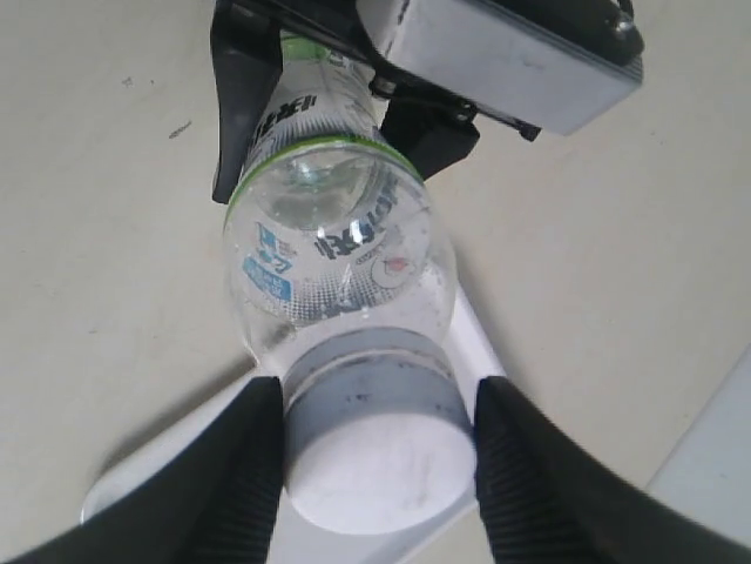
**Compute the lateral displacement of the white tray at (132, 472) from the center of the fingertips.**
That's 137 millimeters left.

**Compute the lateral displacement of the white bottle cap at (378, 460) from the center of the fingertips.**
That's 1 millimeter left.

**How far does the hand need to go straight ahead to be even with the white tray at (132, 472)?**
170 millimeters forward.

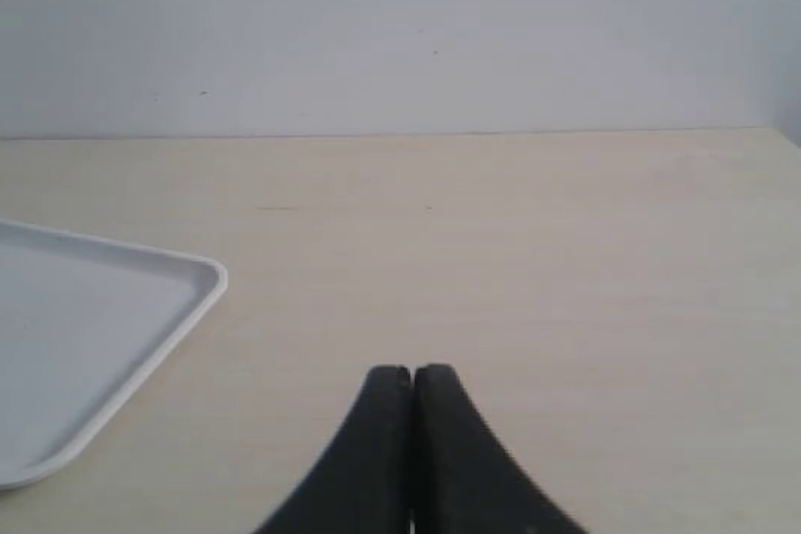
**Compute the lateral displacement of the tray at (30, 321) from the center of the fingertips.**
That's 219 millimeters left.

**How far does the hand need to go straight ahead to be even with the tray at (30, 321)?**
294 millimeters forward.

